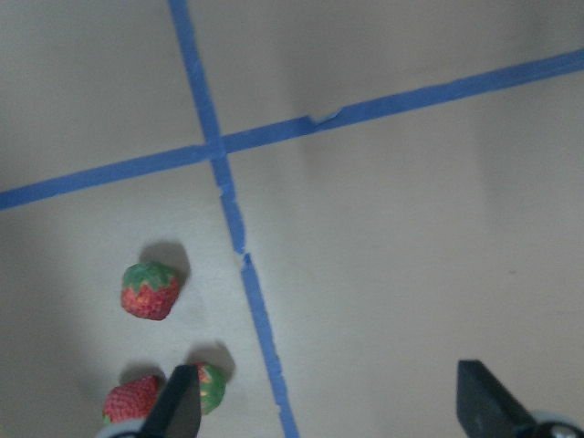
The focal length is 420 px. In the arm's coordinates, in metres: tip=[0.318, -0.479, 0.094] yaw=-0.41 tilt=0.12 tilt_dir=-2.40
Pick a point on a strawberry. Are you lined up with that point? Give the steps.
Strawberry: at (151, 283)
Where the gripper would land: (322, 284)
Offset right in the picture ≈ -0.093 m
Offset up in the picture ≈ 0.011 m
Picture right, in the arm's axes = (cos(yaw), sin(yaw)) = (cos(-0.41), sin(-0.41)) = (0.917, -0.399)
Picture up, in the arm's axes = (-sin(yaw), cos(yaw)) = (0.399, 0.917)
Move = offset right × picture right + offset up × picture up = -0.093 × (0.917, -0.399) + 0.011 × (0.399, 0.917) = (-0.081, 0.047) m
New position = tip + move = (0.318, -0.479) + (-0.081, 0.047) = (0.237, -0.432) m
Distance to move = √((-0.081)² + 0.047²) = 0.094 m
Lined up (within 0.02 m)? 0.094 ≥ 0.02, so no
